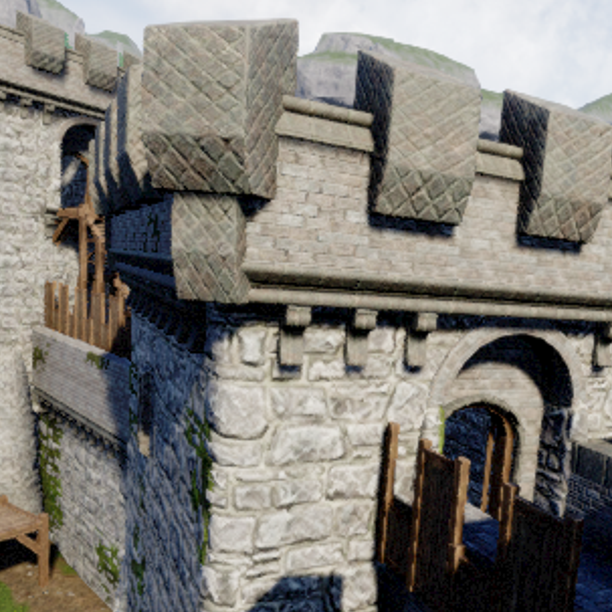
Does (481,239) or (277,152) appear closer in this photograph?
(277,152)

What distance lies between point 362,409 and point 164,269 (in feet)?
12.1

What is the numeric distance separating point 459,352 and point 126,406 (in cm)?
1601

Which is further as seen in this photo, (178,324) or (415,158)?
(178,324)

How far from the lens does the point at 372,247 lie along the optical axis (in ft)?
29.5

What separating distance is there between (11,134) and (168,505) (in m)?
23.9

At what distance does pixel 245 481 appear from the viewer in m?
9.15

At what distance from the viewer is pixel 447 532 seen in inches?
316

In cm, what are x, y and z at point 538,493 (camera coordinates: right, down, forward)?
(453, 367, 1179)

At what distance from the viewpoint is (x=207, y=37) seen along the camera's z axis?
310 inches

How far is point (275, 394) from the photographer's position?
9.21m

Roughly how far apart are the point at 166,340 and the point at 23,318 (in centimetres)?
2165

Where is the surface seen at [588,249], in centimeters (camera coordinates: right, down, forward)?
(476, -97, 1033)

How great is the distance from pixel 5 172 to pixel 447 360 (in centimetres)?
2648

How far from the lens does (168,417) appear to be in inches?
489

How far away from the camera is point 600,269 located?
10463 mm

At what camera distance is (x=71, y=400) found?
1102 inches

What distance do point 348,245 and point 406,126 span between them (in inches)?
67.4

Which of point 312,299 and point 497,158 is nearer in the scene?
point 312,299

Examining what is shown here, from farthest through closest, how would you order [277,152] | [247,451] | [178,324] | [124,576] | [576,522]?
[124,576], [178,324], [247,451], [277,152], [576,522]

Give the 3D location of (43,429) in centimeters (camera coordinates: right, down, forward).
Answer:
(-1206, 597, 3294)

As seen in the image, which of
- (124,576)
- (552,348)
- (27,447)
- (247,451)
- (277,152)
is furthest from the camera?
(27,447)

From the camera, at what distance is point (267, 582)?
370 inches
